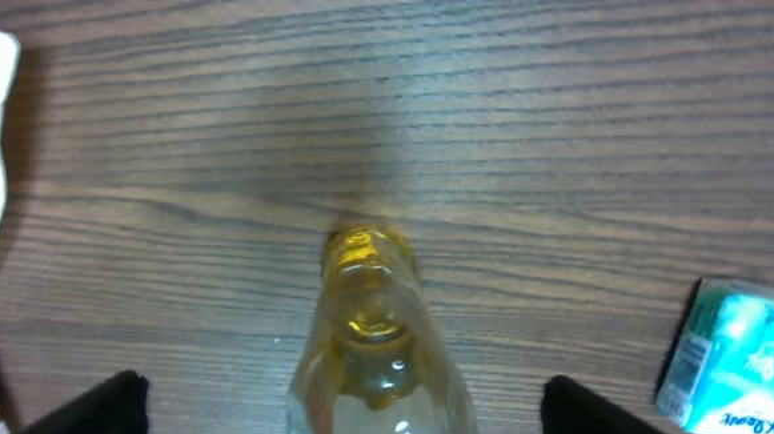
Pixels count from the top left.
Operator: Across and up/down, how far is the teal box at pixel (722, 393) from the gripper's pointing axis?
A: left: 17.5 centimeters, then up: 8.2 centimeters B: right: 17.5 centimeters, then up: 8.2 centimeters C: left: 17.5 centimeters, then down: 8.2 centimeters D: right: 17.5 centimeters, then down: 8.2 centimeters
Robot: D
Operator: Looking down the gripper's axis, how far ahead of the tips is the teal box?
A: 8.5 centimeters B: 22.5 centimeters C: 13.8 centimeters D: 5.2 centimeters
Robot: A
